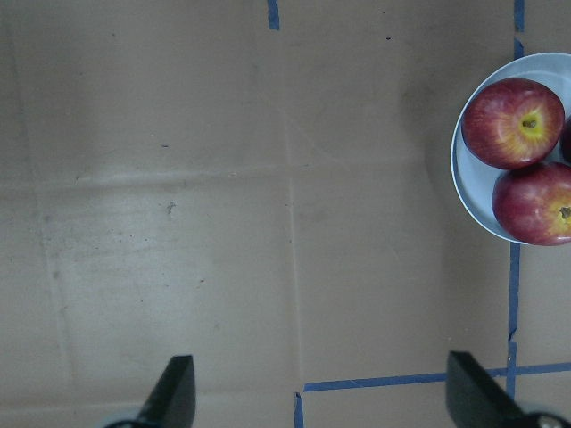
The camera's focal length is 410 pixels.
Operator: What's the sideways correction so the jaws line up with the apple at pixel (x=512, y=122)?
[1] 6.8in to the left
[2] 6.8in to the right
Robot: 2
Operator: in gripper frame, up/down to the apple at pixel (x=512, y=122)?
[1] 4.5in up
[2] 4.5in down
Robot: 1
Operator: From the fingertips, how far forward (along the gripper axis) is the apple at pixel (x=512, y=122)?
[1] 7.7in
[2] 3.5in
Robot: 1
